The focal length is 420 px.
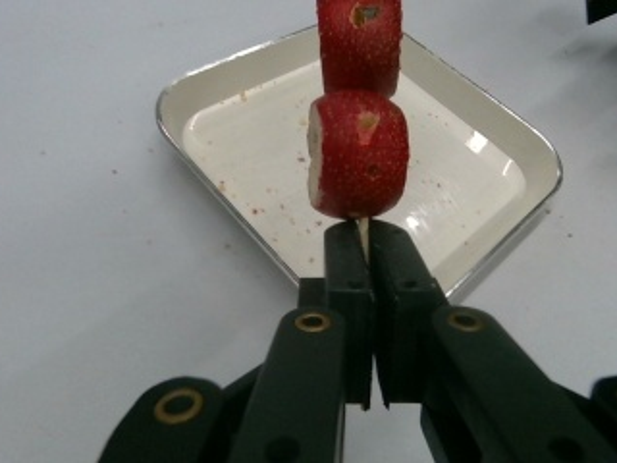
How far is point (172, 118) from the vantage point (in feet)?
0.62

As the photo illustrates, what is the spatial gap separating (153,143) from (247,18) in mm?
115

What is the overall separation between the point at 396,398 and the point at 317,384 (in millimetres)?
27

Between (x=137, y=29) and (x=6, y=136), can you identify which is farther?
(x=137, y=29)

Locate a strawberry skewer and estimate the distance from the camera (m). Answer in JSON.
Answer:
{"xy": [359, 153], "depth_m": 0.085}

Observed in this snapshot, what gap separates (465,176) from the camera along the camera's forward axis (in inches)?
8.05

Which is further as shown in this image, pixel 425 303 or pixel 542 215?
pixel 542 215

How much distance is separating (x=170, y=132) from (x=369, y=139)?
4.85 inches

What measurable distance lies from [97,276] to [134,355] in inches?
1.35

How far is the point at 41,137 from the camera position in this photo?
18.6cm

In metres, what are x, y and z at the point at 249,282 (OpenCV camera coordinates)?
(-0.023, 0.020, 0.162)

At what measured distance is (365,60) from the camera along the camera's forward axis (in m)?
0.09

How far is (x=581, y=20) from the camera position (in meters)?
0.32

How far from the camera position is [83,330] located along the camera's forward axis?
0.14 meters

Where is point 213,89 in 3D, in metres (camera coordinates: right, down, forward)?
(-0.046, -0.069, 0.203)

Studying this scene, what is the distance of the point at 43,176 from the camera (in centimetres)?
17.6

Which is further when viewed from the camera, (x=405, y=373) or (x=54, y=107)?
(x=54, y=107)

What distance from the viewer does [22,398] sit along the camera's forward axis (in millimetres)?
131
